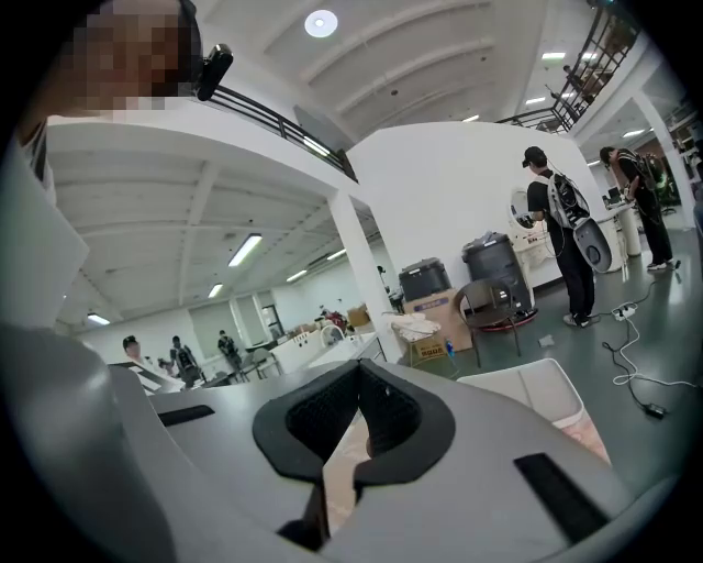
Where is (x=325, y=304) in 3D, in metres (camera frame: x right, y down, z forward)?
(-0.988, 0.771, 5.415)

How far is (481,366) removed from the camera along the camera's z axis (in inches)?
43.92

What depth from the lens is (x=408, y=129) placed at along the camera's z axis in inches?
82.98

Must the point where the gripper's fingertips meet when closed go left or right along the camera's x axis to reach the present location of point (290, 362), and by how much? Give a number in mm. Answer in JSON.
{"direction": "left", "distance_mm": 1429}

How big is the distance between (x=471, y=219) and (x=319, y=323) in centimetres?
467.0

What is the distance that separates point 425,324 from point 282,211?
7.774 feet

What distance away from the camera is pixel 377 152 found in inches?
95.58

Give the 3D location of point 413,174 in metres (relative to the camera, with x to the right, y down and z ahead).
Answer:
(0.888, -1.632, 2.224)

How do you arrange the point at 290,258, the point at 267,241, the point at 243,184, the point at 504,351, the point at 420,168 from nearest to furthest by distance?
the point at 504,351 < the point at 243,184 < the point at 420,168 < the point at 267,241 < the point at 290,258

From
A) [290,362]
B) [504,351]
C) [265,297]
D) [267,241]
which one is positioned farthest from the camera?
[265,297]

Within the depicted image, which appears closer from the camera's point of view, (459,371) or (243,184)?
(459,371)

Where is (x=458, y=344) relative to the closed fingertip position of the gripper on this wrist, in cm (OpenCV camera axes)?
(104.6, 59.3, 135.8)

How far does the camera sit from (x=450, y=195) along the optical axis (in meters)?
2.03

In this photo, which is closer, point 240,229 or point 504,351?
point 504,351

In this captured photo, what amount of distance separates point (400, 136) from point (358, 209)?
1443mm

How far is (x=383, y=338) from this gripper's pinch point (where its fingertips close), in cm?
182.3

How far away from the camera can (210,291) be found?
334.9 centimetres

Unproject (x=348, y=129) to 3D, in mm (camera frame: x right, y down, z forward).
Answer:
(-199, -4401, 3846)

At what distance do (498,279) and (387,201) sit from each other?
1938 millimetres

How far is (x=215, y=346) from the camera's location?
148.00 inches

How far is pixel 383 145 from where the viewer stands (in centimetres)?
235.2

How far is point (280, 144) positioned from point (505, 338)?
2.84 metres

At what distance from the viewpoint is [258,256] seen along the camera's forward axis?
3.43m

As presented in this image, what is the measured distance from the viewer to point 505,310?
1125 millimetres

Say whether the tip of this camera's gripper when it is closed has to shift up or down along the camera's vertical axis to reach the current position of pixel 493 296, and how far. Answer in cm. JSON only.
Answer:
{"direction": "down", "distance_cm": 9.3}

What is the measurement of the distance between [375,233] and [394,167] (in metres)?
2.68

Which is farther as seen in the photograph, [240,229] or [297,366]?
[297,366]
